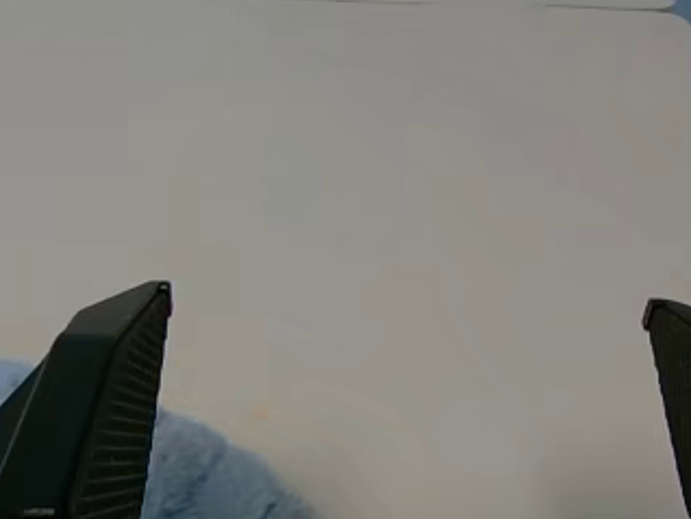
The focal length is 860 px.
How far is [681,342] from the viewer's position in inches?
4.60

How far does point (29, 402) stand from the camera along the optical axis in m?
0.093

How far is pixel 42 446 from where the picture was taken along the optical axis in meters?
0.087

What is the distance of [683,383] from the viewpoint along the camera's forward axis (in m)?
0.116
